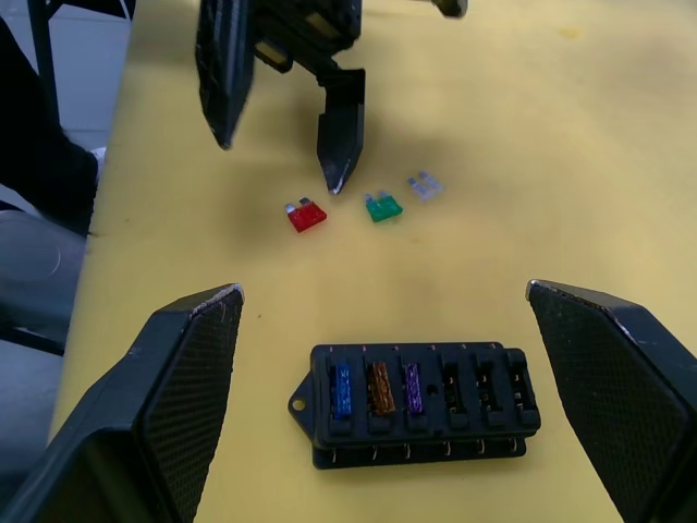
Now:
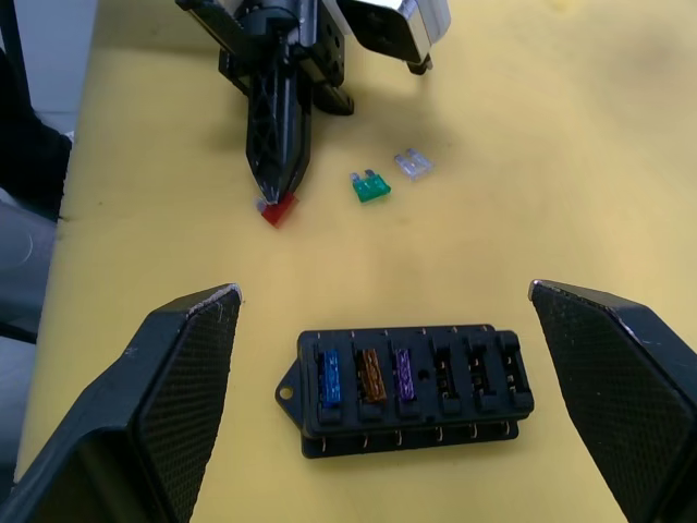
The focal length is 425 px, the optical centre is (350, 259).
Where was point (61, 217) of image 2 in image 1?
[90, 233]
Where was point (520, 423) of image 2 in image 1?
[527, 440]
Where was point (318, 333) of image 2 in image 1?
[331, 347]
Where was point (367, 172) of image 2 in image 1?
[380, 193]
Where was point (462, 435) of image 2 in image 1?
[470, 450]
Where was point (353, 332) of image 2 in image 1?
[364, 347]
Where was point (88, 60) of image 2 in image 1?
[121, 86]
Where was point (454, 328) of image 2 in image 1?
[463, 345]
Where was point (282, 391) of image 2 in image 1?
[295, 403]
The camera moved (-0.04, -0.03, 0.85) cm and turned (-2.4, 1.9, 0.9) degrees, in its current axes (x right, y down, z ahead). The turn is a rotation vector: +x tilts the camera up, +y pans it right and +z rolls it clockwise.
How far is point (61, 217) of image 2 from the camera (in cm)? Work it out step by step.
Same point in image 1: (90, 233)
Lens distortion: too large to triangulate
Depth ≈ 19.6 cm
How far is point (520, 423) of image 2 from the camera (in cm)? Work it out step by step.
Same point in image 1: (527, 440)
Lens distortion: small
Without the rotation = (527, 440) rotated by (2.4, -1.9, -0.9) degrees = (511, 415)
Parallax in x = 511 - 520 = -9 px, too small to triangulate
Depth ≈ 19.9 cm
